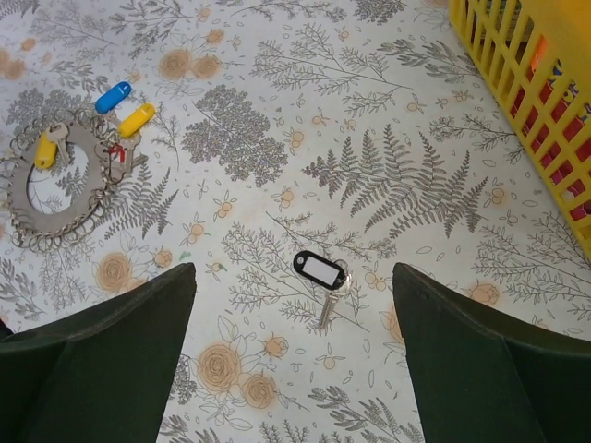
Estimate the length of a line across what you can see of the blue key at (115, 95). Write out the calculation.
Physical size ≈ 4.8 cm
Endpoints: (97, 110), (129, 84)
Apparent size = √((129 - 97)² + (110 - 84)²) = 41 px
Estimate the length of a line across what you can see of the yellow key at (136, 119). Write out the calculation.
Physical size ≈ 4.7 cm
Endpoints: (120, 135), (152, 105)
Apparent size = √((152 - 120)² + (135 - 105)²) = 44 px
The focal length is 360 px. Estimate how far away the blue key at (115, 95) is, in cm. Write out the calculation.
Depth = focal length · physical size / apparent size = 360 · 4.8 / 41 = 42.1 cm
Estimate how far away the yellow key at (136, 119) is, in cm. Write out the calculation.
Depth = focal length · physical size / apparent size = 360 · 4.7 / 44 = 38.5 cm
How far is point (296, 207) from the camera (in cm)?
33.3
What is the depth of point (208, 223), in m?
0.350
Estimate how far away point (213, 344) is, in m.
0.322
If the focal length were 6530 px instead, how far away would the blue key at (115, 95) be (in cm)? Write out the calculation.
Depth = focal length · physical size / apparent size = 6530 · 4.8 / 41 = 764.5 cm
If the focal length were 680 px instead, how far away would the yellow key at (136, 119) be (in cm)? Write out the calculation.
Depth = focal length · physical size / apparent size = 680 · 4.7 / 44 = 72.6 cm
